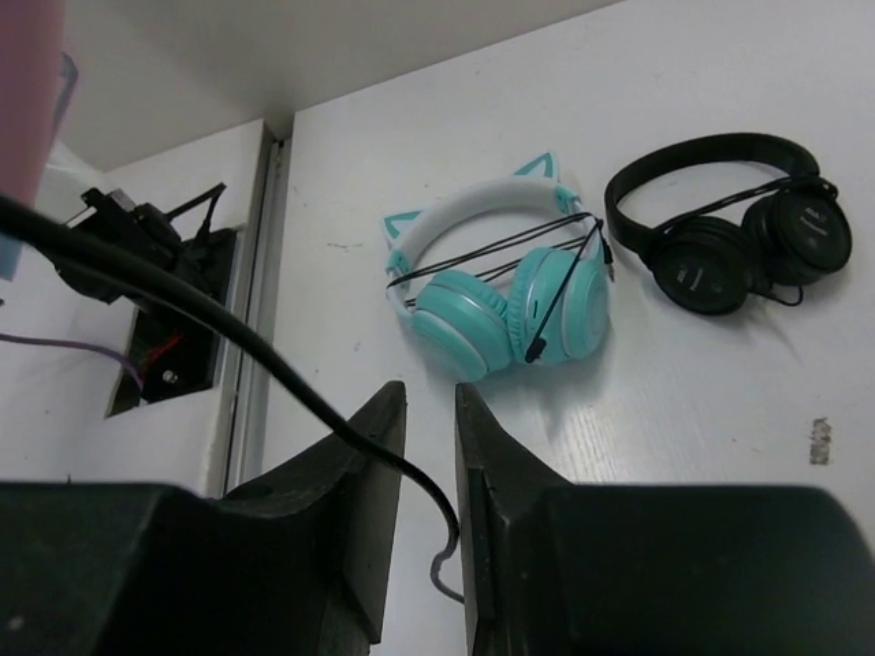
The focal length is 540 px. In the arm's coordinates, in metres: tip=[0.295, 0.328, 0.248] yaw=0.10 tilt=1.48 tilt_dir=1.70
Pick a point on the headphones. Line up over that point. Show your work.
Headphones: pixel (706, 260)
Where the gripper would land: (534, 558)
Error right in the image ≈ 0.133 m
Error up in the image ≈ 0.166 m
Image right, in the arm's axes = (cos(yaw), sin(yaw)) = (cos(0.10), sin(0.10)) = (0.995, 0.100)
Image up, in the arm's axes = (-sin(yaw), cos(yaw)) = (-0.100, 0.995)
Move = error right × image right + error up × image up = 0.133 × (0.995, 0.100) + 0.166 × (-0.100, 0.995) = (0.116, 0.178) m
Goal = tip + move = (0.295, 0.328) + (0.116, 0.178) = (0.411, 0.506) m
Distance to move = √(0.116² + 0.178²) = 0.212 m
Lined up before moving (within 0.02 m)? 0.212 ≥ 0.02, so no
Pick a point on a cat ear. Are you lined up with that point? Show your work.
Cat ear: pixel (544, 164)
Where the gripper would land: (534, 558)
Error right in the image ≈ 0.039 m
Error up in the image ≈ 0.316 m
Image right, in the arm's axes = (cos(yaw), sin(yaw)) = (cos(0.10), sin(0.10)) = (0.995, 0.100)
Image up, in the arm's axes = (-sin(yaw), cos(yaw)) = (-0.100, 0.995)
Move = error right × image right + error up × image up = 0.039 × (0.995, 0.100) + 0.316 × (-0.100, 0.995) = (0.007, 0.318) m
Goal = tip + move = (0.295, 0.328) + (0.007, 0.318) = (0.302, 0.646) m
Distance to move = √(0.007² + 0.318²) = 0.318 m
Lined up (within 0.02 m)? 0.318 ≥ 0.02, so no
